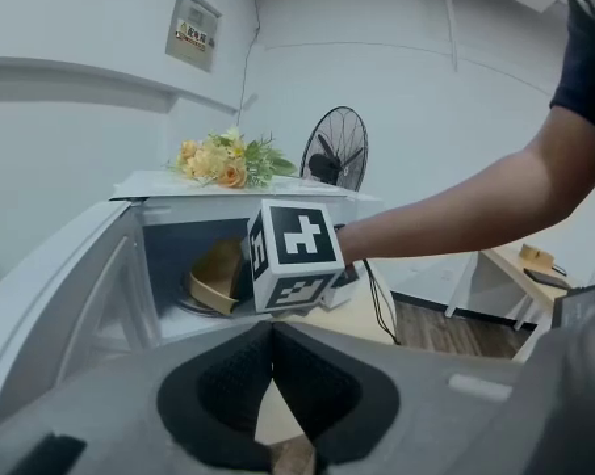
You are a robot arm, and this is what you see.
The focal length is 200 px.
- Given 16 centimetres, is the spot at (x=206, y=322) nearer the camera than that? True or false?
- False
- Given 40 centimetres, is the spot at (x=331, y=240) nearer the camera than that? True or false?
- True
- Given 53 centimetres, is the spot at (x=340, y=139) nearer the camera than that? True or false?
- False
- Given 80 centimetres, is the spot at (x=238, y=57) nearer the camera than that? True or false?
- False
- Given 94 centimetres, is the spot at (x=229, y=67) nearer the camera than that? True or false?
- False
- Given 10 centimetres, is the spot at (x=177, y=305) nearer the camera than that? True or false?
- False
